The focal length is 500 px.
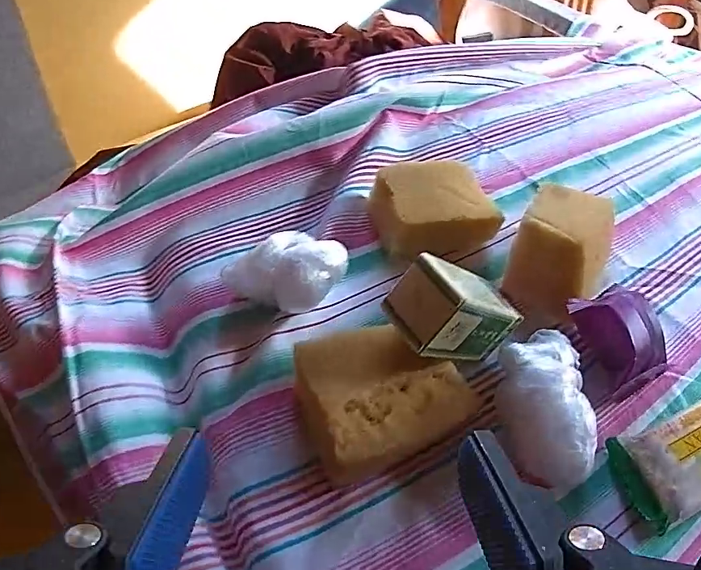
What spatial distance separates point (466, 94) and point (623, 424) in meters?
0.32

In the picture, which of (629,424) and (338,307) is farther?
(338,307)

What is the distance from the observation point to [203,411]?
0.23m

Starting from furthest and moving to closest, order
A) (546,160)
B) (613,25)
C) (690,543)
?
(613,25)
(546,160)
(690,543)

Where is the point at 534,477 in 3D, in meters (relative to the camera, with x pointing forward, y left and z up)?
(0.200, -0.083, -0.085)

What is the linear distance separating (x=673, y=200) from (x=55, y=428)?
461 millimetres

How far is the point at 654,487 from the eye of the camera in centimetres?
18.1

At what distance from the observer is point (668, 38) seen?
2.833 feet

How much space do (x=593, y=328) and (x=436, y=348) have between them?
0.09m

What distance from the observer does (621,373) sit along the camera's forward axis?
218 millimetres

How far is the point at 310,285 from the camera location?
0.802 ft

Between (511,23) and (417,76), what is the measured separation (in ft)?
4.15

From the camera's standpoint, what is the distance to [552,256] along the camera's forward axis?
0.786 ft

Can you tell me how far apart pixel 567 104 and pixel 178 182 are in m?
0.36

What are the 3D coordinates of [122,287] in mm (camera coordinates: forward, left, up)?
(299, 148, -1)

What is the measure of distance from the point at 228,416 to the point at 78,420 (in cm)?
8.0

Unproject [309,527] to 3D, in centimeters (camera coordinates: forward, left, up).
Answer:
(19.5, 1.7, -10.4)

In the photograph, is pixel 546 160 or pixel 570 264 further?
pixel 546 160

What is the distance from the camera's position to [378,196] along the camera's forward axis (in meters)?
0.30

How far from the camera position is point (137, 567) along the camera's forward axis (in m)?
0.06

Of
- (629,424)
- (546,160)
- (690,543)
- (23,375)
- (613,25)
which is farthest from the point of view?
(613,25)

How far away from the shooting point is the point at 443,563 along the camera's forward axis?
18.2cm

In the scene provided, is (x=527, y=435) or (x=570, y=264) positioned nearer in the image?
(x=527, y=435)
